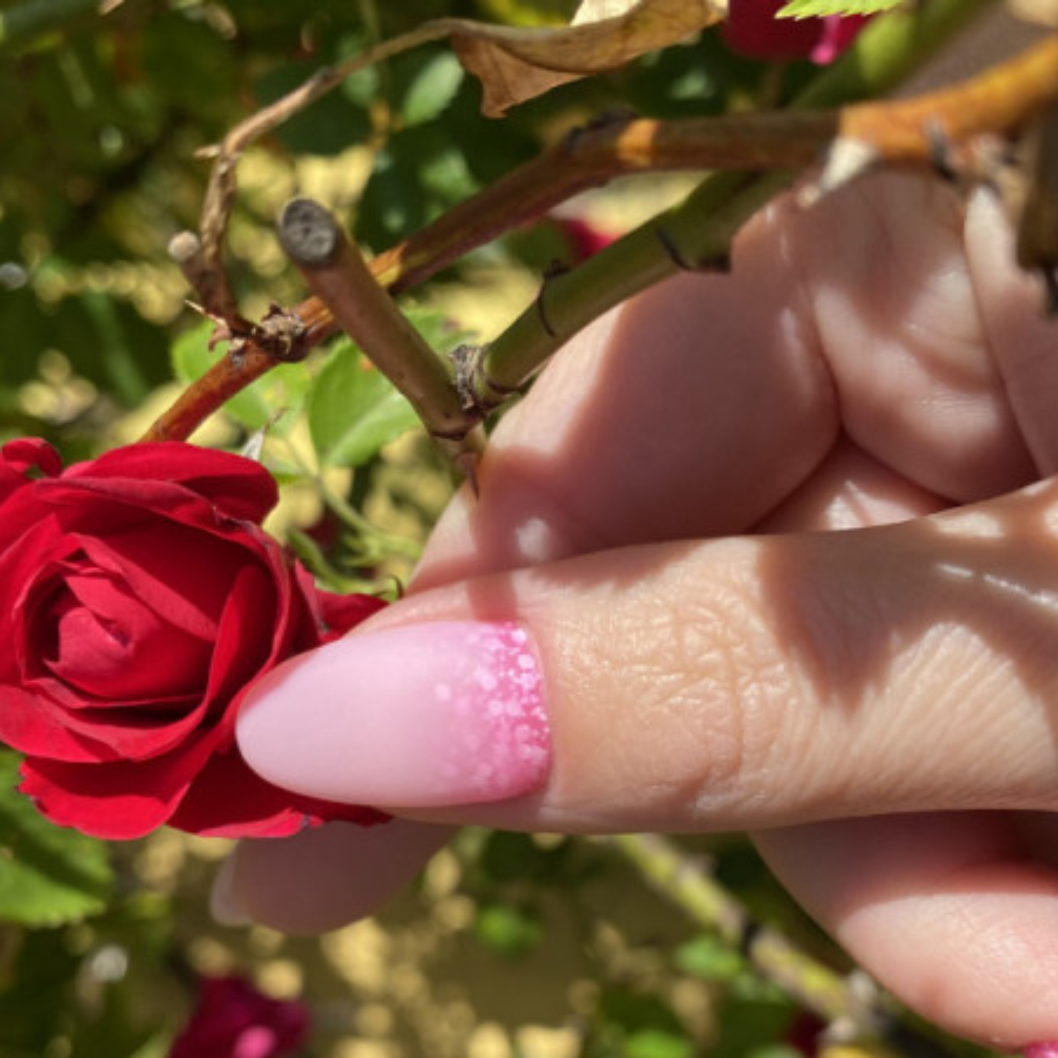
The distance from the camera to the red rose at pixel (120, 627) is 0.19 m.
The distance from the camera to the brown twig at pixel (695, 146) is 0.15 m.
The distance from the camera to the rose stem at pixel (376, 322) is 0.17 m.
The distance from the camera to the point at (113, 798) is 0.19 m.
